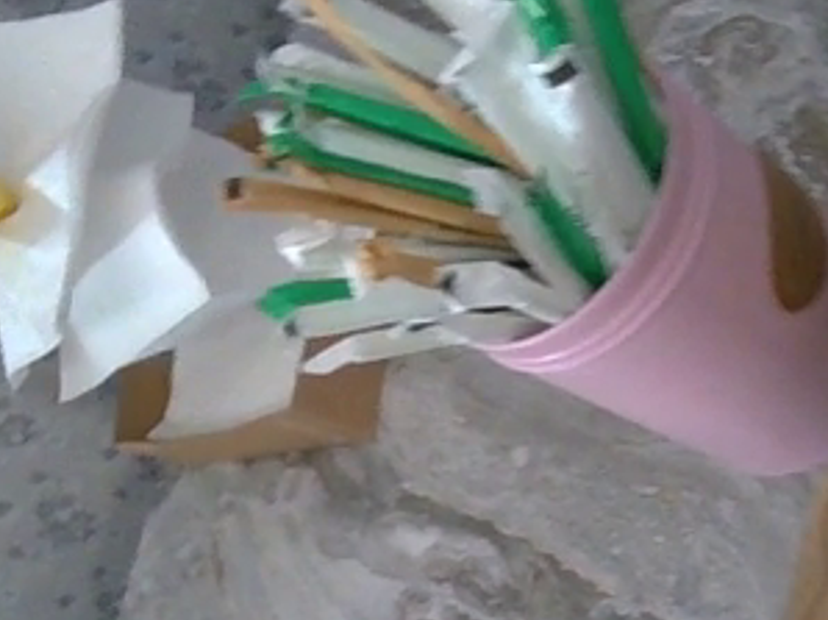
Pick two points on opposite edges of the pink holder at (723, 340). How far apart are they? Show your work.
Physical size: about 9.6 cm
Edge pixels: (650, 430), (805, 196)
Size in pixels = sqrt((805 - 650)^2 + (430 - 196)^2) = 281 px
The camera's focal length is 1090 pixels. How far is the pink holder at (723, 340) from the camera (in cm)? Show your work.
Distance from the camera = focal length * physical size / size in pixels = 1090 * 9.6 / 281 = 37.2 cm
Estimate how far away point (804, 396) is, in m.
0.38
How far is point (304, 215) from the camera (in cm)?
35.0
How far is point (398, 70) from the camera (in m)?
0.33
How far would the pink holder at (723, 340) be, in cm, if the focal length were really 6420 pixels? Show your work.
Distance from the camera = focal length * physical size / size in pixels = 6420 * 9.6 / 281 = 219.3 cm
